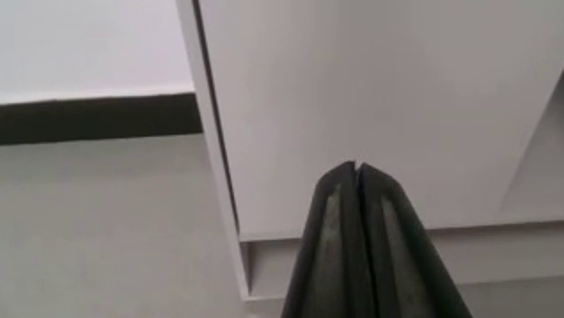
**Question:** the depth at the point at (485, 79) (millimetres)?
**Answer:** Approximately 352 mm

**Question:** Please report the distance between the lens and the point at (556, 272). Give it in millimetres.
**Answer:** Approximately 576 mm

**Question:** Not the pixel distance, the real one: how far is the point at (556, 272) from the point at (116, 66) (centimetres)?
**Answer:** Approximately 50.3 cm

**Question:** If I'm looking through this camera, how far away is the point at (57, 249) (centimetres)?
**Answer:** Approximately 60.8 cm

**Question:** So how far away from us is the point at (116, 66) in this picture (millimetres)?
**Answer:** Approximately 624 mm

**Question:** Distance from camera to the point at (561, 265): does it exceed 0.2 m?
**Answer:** Yes

